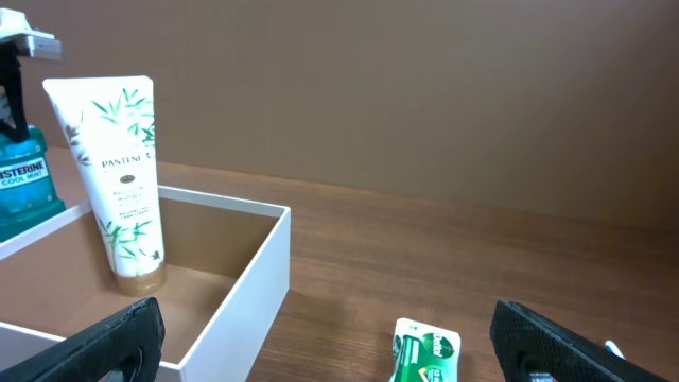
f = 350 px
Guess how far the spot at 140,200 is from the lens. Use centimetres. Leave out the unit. 31.8
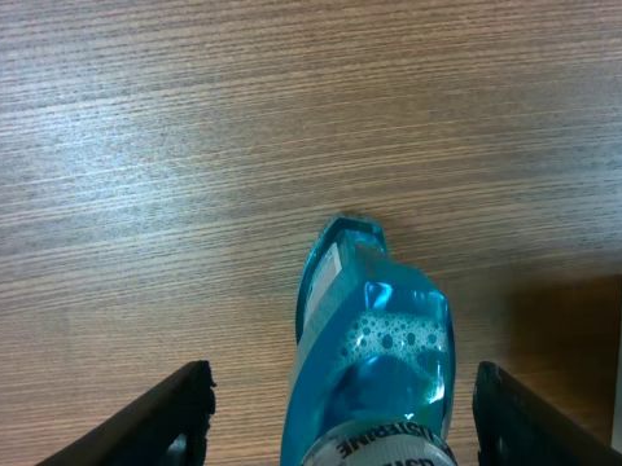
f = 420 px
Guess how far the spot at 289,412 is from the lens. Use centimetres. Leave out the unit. 9.8
